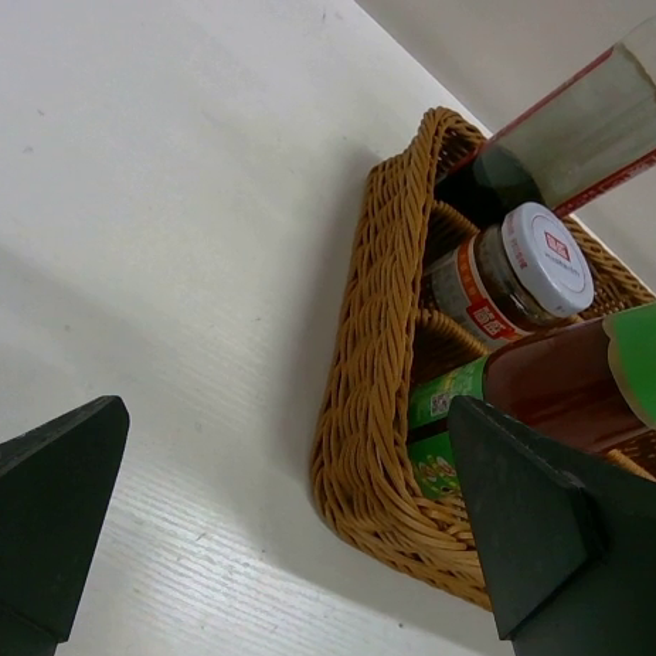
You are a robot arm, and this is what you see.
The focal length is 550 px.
How far is the short white-lidded red-labelled jar at pixel (x=516, y=279) from where the fingertips are? Around 0.166 m.
Do we move right or left to line up with the wicker tray at pixel (x=393, y=346)? Right.
Would a 0.038 m advance of the TCP along its approach vector fall short of the wicker tray at pixel (x=393, y=346)? Yes.
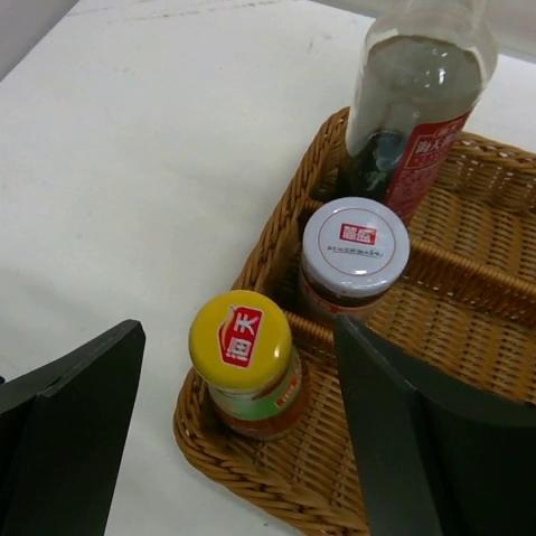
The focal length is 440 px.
How far is the wicker tray at pixel (x=500, y=298) from where the fingertips are? Around 0.232 m.
Do we move right or left to line up with the short white-lidded red-labelled jar at pixel (x=356, y=242)? Right.
Would a 0.055 m advance of the TCP along its approach vector fall short of the short white-lidded red-labelled jar at pixel (x=356, y=242)? Yes.
